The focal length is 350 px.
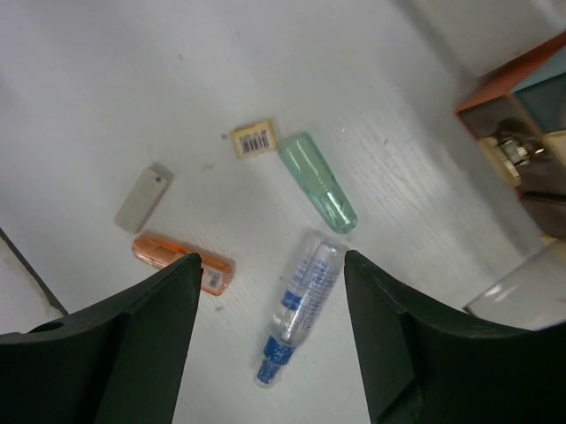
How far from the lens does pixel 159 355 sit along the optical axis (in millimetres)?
101

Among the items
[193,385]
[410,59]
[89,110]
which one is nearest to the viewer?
[410,59]

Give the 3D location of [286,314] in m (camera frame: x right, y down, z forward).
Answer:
(0.001, 0.079, 0.278)

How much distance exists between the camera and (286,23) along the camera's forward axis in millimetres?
264

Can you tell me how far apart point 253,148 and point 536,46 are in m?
0.184

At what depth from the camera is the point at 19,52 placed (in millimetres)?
280

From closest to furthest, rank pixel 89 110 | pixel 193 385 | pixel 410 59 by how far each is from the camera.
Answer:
pixel 410 59
pixel 89 110
pixel 193 385

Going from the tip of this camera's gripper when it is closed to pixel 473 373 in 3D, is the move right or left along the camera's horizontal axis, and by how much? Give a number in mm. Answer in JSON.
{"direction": "right", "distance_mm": 33}

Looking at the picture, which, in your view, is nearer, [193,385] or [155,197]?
[155,197]

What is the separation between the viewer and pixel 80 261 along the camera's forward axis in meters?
0.300

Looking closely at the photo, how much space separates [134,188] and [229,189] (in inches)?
2.96

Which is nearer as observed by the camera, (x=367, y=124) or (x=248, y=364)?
(x=367, y=124)

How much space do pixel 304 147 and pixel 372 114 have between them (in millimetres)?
59

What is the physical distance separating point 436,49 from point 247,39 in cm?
14.3

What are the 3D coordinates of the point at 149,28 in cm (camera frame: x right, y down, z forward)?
(-10.6, -14.6, 27.1)

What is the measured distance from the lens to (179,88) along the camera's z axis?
0.275 m

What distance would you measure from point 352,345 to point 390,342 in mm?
225

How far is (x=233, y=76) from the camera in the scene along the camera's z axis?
27.1cm

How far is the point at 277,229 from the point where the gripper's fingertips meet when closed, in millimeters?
136

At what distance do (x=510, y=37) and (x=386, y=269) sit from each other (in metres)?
0.177

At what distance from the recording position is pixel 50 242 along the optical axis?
0.983 ft

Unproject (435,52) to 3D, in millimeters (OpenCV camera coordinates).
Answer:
(113, -122, 260)

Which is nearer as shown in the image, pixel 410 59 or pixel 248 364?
pixel 410 59

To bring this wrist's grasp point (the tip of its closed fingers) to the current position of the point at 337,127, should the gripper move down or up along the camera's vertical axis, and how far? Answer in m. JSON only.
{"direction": "up", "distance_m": 0.087}

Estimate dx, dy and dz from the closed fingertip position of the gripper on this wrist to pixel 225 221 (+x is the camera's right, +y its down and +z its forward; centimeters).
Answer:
(-4.3, -1.4, 13.8)

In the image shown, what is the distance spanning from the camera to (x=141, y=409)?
0.290 feet

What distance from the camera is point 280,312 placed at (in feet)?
0.951
